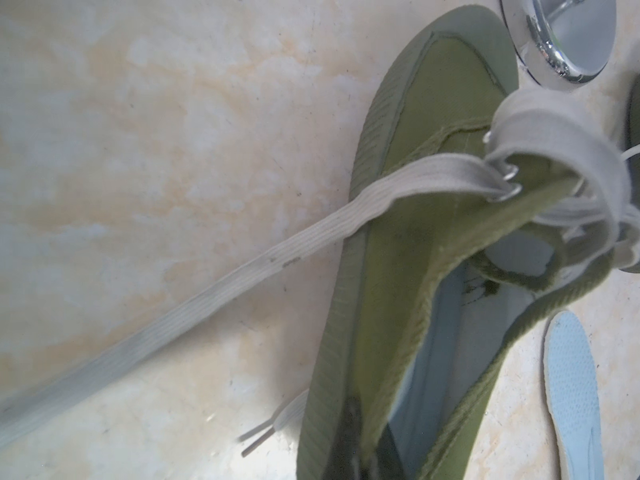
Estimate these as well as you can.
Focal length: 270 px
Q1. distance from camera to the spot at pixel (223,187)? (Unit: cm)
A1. around 13.9 centimetres

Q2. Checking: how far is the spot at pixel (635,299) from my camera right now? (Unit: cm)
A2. around 28.0 centimetres

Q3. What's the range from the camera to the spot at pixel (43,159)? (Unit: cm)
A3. around 11.9 centimetres

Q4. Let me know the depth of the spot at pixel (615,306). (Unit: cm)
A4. around 26.3 centimetres

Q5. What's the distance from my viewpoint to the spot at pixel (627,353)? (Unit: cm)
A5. around 27.0 centimetres

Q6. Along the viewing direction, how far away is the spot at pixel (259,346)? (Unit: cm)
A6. around 14.0 centimetres

